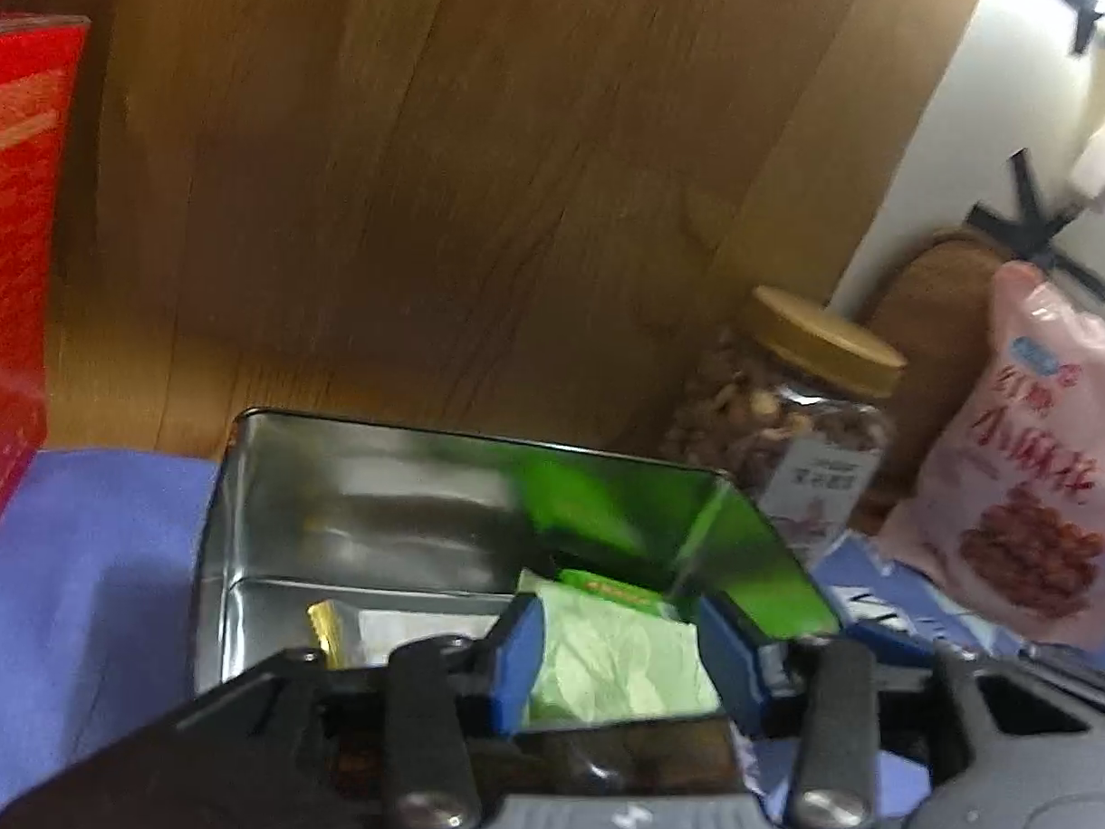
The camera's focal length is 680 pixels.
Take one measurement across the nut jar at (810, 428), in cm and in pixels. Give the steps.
Real size ≈ 10.7 cm
Endpoints: (705, 355), (874, 472)
Apparent size = √((874 − 705)² + (472 − 355)²) = 206 px
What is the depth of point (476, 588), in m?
0.280
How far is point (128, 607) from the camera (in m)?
0.191
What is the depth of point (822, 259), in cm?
36.7
